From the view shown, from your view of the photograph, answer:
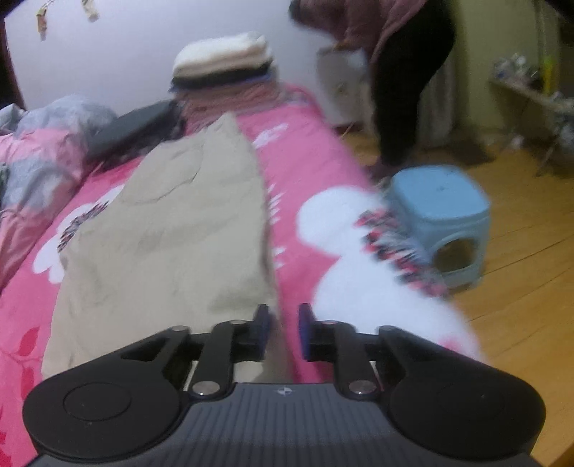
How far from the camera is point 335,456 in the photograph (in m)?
0.040

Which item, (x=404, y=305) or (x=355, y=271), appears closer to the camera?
(x=404, y=305)

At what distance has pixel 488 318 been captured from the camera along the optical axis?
0.591m

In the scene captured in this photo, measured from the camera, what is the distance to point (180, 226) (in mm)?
268

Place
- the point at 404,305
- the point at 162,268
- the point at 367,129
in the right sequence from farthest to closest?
the point at 367,129 > the point at 162,268 > the point at 404,305

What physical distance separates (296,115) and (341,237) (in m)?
0.381

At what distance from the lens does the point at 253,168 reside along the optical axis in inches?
12.20

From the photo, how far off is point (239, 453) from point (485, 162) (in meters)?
1.665

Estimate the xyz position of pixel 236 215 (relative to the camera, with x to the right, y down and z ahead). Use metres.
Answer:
(-0.047, -0.030, 0.255)

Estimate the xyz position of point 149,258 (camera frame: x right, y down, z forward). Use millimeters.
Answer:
(-136, 12, 244)

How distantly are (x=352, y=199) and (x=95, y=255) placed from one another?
0.990 feet

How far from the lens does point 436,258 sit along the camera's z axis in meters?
0.637

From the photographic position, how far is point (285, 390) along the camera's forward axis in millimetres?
61

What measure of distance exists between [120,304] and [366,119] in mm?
1692

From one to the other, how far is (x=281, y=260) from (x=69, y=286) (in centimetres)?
24.6

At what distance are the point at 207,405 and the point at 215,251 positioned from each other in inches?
7.18

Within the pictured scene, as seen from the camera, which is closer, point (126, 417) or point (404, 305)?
point (126, 417)

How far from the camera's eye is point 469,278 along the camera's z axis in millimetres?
668

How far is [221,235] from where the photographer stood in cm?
24.0

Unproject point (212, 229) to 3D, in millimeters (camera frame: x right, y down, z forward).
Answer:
(-69, -17, 250)

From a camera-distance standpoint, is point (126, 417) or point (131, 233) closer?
point (126, 417)

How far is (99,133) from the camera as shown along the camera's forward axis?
591mm

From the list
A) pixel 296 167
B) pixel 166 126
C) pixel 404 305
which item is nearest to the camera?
pixel 404 305
